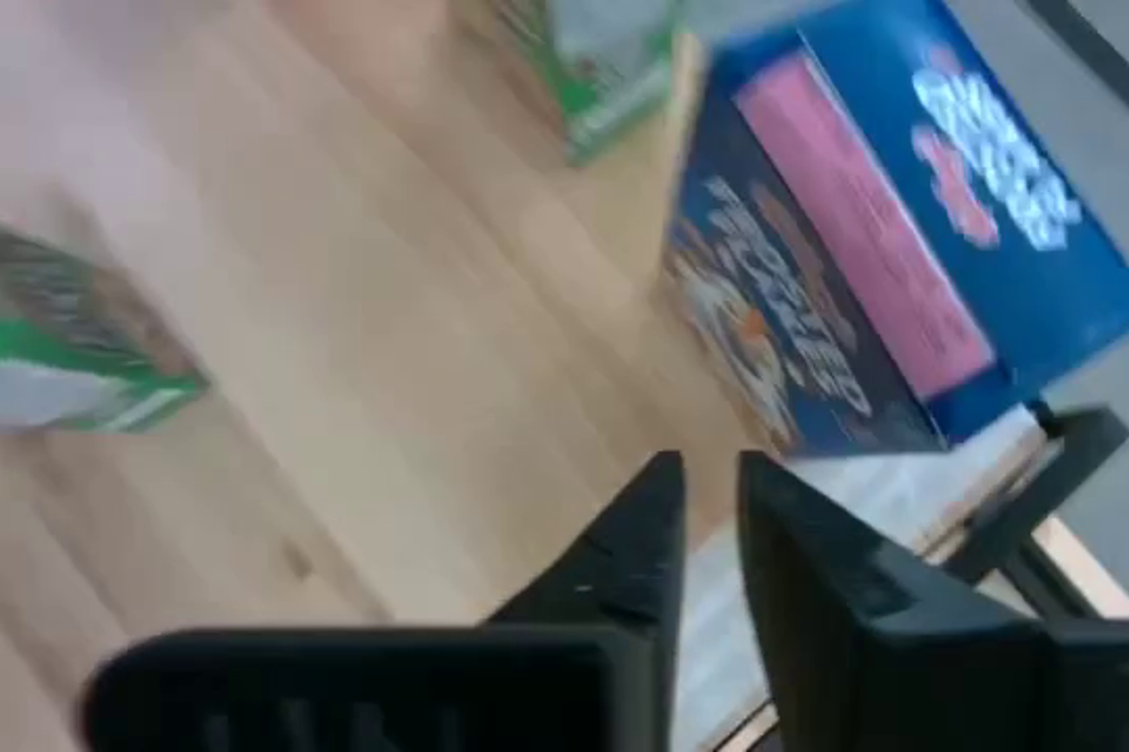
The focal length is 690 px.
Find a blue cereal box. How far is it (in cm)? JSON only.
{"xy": [902, 274], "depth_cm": 9.4}
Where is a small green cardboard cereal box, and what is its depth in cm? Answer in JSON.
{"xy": [93, 368], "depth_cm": 28.2}
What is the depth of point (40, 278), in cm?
28.3
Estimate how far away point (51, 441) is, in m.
0.347
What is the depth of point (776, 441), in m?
0.208
